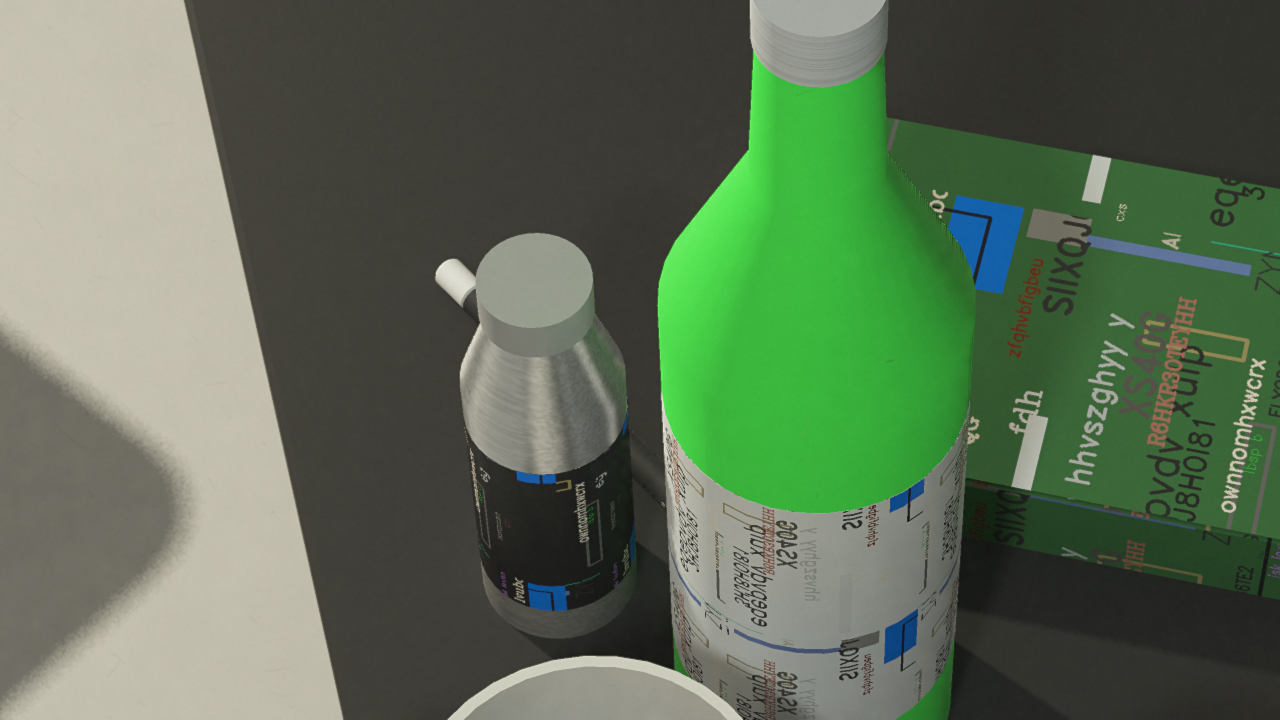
(1) What distance is the bottle at pixel column 548, row 442 from the camera at (inches)? No need to be exact.
Solution: 41 inches
(2) How far is the surface at column 1037, row 535 from me, looking through this camera (inches)? No need to be exact.
Solution: 44 inches
(3) Can you tell how far the surface at column 982, row 473 is from the camera (inches)? No need to be exact.
Solution: 44 inches
(4) How far off is the surface at column 730, row 340 from whoever took this picture (inches)? No need to be exact.
Solution: 36 inches
